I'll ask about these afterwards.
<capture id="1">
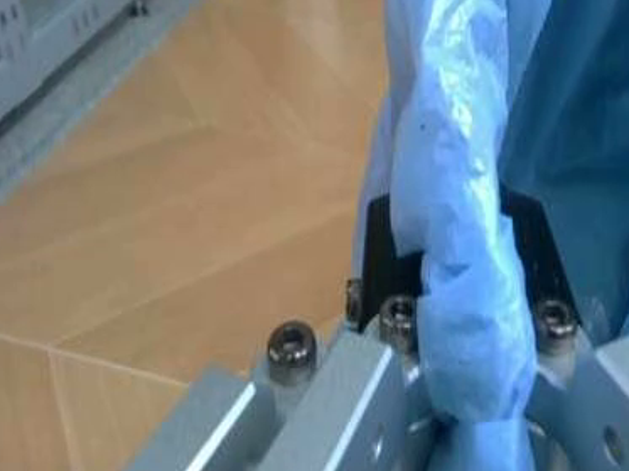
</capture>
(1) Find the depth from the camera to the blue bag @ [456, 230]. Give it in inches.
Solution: around 3.7 inches
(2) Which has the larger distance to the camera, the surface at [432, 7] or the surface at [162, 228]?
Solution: the surface at [162, 228]
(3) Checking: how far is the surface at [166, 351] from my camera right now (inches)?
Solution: around 26.6 inches
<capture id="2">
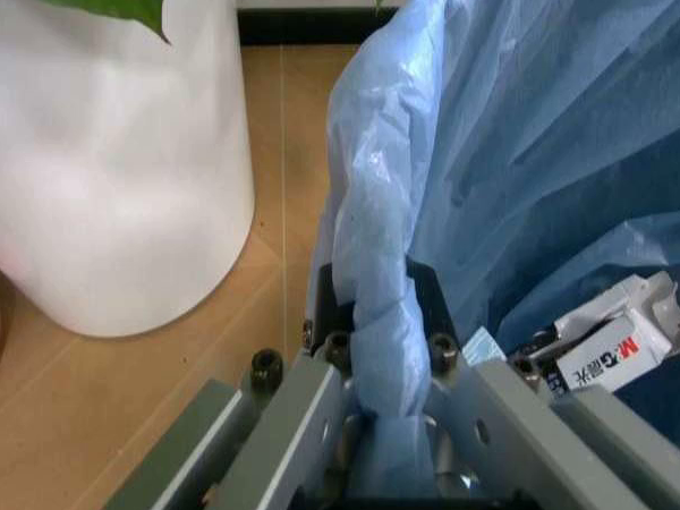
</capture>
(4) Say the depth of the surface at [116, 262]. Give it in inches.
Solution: around 15.7 inches
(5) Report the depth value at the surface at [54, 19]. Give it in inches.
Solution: around 9.7 inches
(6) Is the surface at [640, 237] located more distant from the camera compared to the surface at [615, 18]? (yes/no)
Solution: yes
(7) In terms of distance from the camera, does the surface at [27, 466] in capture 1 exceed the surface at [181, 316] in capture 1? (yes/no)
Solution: no
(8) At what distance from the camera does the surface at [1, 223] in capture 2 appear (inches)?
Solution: around 13.4 inches
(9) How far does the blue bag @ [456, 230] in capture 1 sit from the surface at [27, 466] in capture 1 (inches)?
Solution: around 23.8 inches
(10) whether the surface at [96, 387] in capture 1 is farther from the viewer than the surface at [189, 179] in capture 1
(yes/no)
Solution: no
